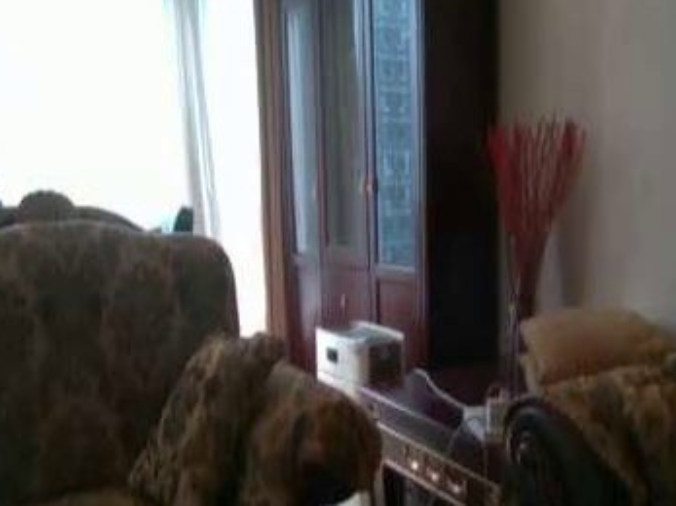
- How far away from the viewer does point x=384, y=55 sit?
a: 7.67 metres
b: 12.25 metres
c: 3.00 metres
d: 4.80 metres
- c
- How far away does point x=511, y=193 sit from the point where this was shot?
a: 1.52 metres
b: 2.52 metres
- b
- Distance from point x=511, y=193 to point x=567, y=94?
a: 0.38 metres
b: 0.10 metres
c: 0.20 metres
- a
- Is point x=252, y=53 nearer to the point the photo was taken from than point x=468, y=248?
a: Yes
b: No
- b
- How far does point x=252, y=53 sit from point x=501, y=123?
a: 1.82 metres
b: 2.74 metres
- a
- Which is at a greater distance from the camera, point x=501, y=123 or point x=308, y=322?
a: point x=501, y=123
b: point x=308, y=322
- b
